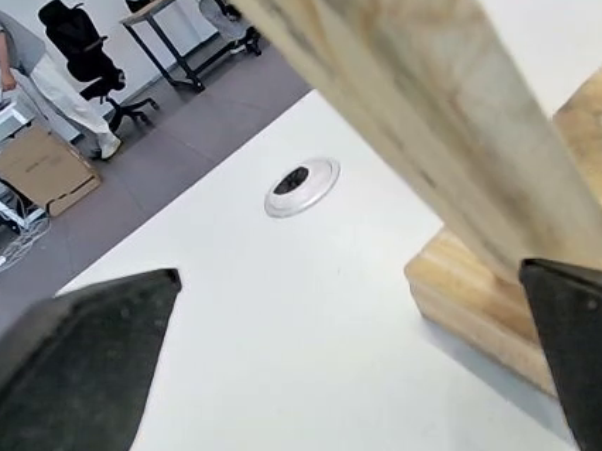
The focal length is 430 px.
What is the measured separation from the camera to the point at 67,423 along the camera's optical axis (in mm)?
61

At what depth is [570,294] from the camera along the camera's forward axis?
74 mm

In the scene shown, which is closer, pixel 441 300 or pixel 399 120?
pixel 399 120

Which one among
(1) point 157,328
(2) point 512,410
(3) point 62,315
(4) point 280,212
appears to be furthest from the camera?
(4) point 280,212

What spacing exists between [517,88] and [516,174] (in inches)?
0.74

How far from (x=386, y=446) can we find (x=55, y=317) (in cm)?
12.7

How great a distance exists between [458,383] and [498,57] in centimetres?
11.6

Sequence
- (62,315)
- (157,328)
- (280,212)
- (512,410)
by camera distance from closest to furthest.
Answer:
(62,315) → (157,328) → (512,410) → (280,212)

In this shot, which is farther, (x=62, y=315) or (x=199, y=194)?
(x=199, y=194)

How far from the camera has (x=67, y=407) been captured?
0.200ft

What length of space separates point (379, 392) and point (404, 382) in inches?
0.43

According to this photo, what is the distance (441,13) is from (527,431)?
0.407ft

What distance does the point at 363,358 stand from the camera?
0.181 metres

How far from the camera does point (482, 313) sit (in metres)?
0.139

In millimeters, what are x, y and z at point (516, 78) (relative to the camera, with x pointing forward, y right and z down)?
(85, 42, -29)

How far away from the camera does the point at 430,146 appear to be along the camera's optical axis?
0.095 meters

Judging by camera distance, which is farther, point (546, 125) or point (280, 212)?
point (280, 212)

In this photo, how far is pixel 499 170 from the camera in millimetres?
94

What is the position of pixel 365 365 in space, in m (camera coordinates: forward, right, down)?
(0.178, 0.028, 0.060)

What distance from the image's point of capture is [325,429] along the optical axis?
16.6cm

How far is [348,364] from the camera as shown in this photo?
0.183 m

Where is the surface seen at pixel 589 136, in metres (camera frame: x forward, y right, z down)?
(0.173, 0.117, -0.036)

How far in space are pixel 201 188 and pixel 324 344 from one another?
0.243 m
